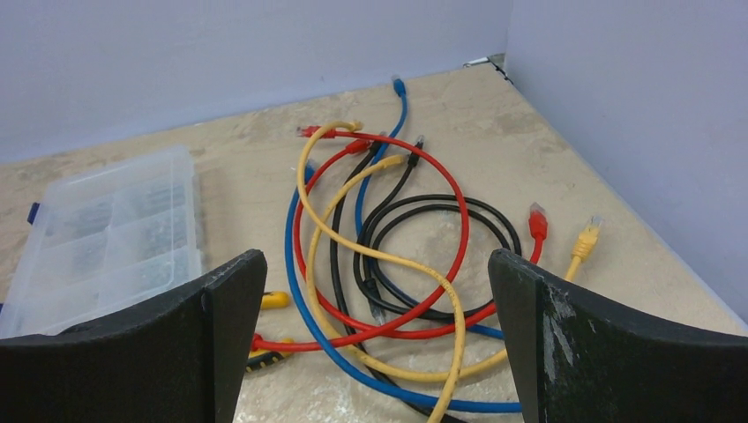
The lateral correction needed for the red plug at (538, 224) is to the right.
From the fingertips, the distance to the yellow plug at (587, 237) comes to 208 mm.
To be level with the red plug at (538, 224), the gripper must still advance 125 mm.
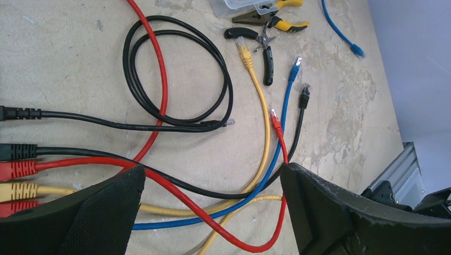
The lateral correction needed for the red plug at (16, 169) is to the left.
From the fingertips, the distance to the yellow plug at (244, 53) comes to 213 mm.
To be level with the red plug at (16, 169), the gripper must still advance 10 mm.
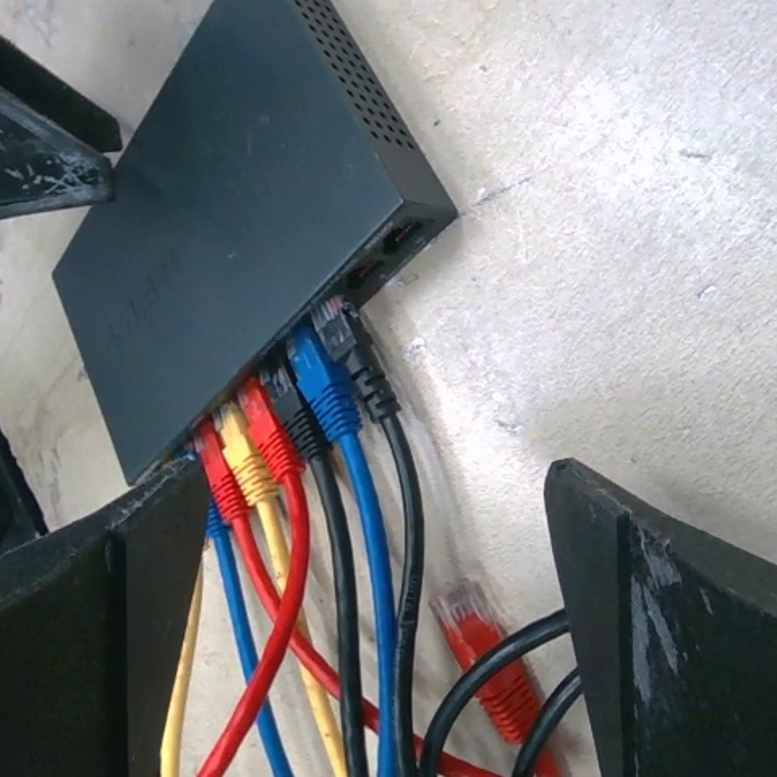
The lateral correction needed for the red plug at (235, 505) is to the left.
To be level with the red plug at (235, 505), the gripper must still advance 53 mm.
